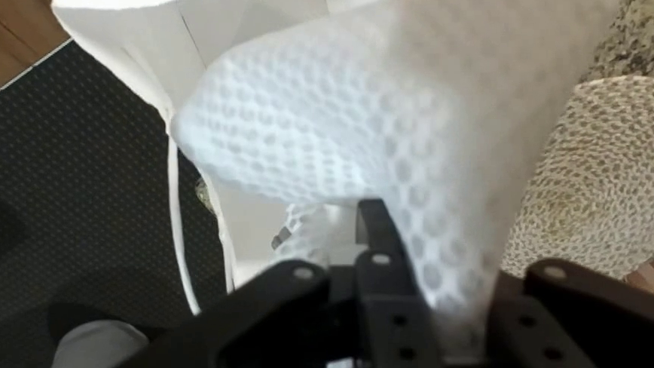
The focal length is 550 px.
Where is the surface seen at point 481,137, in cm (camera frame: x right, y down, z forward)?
(3.5, -1.1, 12.9)

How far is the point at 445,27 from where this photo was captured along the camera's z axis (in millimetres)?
141

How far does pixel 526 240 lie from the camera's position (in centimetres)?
72.8

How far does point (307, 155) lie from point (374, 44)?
40 mm

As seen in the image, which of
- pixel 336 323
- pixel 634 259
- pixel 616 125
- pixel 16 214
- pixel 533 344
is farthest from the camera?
pixel 16 214

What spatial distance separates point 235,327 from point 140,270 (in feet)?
5.945

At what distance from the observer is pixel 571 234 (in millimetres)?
742

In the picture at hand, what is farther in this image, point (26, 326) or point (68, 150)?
point (26, 326)

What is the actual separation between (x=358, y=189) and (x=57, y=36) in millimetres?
1425

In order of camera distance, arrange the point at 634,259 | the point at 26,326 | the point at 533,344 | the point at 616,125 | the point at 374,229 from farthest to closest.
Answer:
the point at 26,326, the point at 634,259, the point at 616,125, the point at 374,229, the point at 533,344

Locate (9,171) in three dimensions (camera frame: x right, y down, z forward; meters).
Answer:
(-0.885, -0.035, 1.492)

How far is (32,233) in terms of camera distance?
162.1 cm

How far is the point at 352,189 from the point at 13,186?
5.337 feet

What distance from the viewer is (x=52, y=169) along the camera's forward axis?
151.7 centimetres

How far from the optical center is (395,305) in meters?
0.104

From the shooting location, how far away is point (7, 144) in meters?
1.448

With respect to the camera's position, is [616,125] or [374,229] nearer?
[374,229]

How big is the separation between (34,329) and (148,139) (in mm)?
851

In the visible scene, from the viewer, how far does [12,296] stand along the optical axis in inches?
68.26

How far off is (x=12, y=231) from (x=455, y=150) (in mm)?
1770

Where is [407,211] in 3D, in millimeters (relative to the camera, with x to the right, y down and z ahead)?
(19, 7, 132)

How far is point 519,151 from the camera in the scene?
13.2 cm
